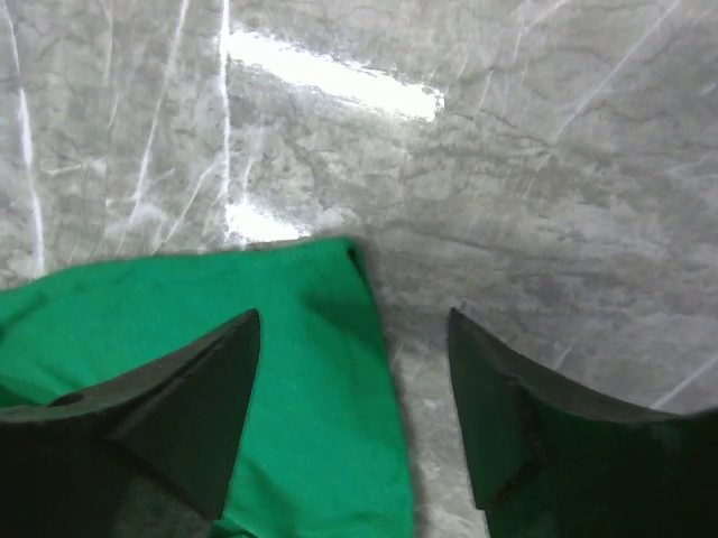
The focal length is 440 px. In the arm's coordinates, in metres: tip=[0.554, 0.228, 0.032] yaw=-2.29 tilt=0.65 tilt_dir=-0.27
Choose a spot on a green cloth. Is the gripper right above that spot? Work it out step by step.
Green cloth: pixel (322, 470)
Going straight down, the gripper lands at: (362, 309)
Offset right in the image ≈ -0.019 m
Offset up in the image ≈ -0.079 m
Image right, in the arm's axes = (cos(yaw), sin(yaw)) = (cos(-2.29), sin(-2.29)) = (-0.659, -0.752)
Image up, in the arm's axes = (-sin(yaw), cos(yaw)) = (0.752, -0.659)
Move = offset right × image right + offset up × image up = -0.019 × (-0.659, -0.752) + (-0.079) × (0.752, -0.659) = (-0.047, 0.066) m
New position = tip + move = (0.554, 0.228) + (-0.047, 0.066) = (0.507, 0.294) m
Distance to move = √((-0.047)² + 0.066²) = 0.081 m
Lined up (within 0.02 m)? 0.081 ≥ 0.02, so no
